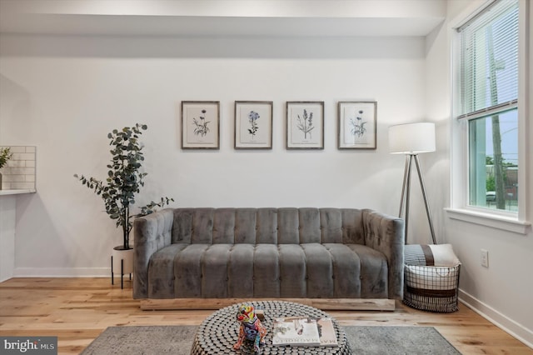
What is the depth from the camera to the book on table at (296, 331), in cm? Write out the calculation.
Opposite edges: (273, 331), (318, 331)
Real size parallel to the image plane ≈ 20.4 cm
Size in pixels = 318 - 273 = 45 px
Focal length ≈ 310 px
Depth = focal length · real size / size in pixels = 310 · 20.4 / 45 = 140.5 cm
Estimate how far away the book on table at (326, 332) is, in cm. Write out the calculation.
Opposite edges: (325, 317), (329, 346)
Real size parallel to the image plane ≈ 13.3 cm
Size in pixels = √((329 - 325)² + (346 - 317)²) = 29 px
Depth = focal length · real size / size in pixels = 310 · 13.3 / 29 = 142.2 cm
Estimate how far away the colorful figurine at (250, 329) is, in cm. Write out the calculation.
Opposite edges: (242, 304), (259, 354)
Real size parallel to the image plane ≈ 22.3 cm
Size in pixels = √((259 - 242)² + (354 - 304)²) = 53 px
Depth = focal length · real size / size in pixels = 310 · 22.3 / 53 = 130.4 cm
